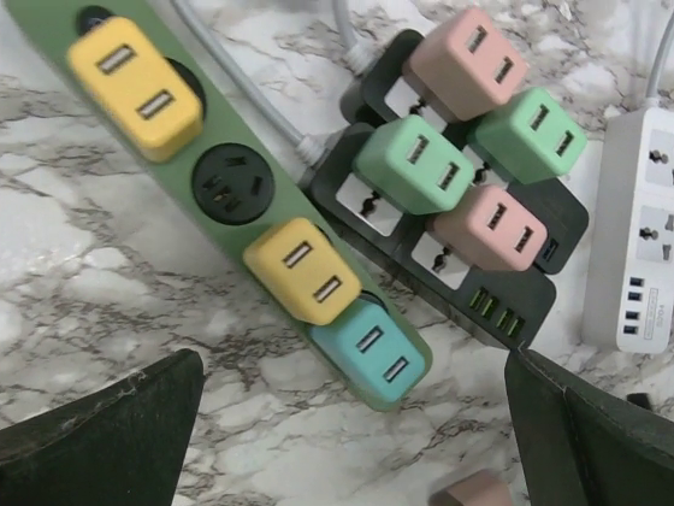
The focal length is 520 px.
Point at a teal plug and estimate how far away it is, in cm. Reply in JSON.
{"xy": [367, 346], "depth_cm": 21.6}
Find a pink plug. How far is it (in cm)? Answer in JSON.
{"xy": [491, 231], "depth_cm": 23.4}
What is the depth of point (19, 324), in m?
0.233
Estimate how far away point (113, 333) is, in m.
0.248
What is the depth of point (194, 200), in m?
0.231
